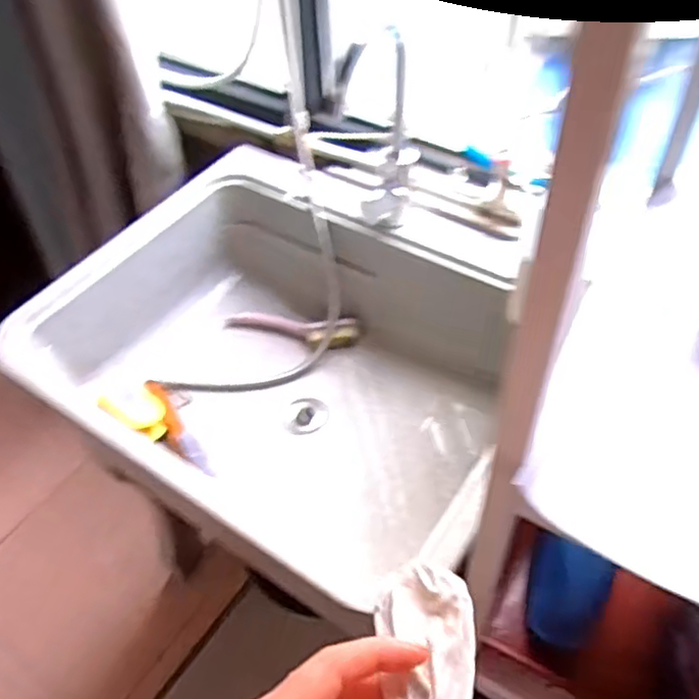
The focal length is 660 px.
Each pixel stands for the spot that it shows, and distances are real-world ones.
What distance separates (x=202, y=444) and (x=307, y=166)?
45.5 centimetres

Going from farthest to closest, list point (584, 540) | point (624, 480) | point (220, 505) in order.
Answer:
point (220, 505) → point (624, 480) → point (584, 540)

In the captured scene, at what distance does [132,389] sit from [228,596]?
25.33 inches

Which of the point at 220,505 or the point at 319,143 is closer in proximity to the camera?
the point at 220,505

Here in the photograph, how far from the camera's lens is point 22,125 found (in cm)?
152.3

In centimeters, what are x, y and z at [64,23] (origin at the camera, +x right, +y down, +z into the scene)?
(-51.8, -59.2, 120.3)

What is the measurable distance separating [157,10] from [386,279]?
66.3 centimetres

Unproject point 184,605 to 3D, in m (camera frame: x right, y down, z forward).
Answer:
(-0.362, 0.564, 1.454)

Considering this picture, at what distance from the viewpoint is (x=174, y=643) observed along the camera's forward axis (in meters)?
1.430

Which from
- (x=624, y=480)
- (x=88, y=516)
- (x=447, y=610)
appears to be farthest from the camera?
(x=88, y=516)

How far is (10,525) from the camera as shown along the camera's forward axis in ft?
5.239

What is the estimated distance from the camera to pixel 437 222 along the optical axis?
0.984m

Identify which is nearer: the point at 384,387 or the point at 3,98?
the point at 384,387

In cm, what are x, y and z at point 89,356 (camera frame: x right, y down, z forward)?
(-40.7, 1.0, 103.3)

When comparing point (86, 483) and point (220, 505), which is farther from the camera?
point (86, 483)

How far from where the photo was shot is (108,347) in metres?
1.063

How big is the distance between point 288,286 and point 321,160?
228 mm

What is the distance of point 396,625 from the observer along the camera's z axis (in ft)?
1.078

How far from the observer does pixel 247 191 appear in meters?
1.112

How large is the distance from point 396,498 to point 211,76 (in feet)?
3.050

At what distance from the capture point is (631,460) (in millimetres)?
518

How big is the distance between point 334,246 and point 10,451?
111.4 centimetres

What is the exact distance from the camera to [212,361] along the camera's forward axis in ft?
3.581
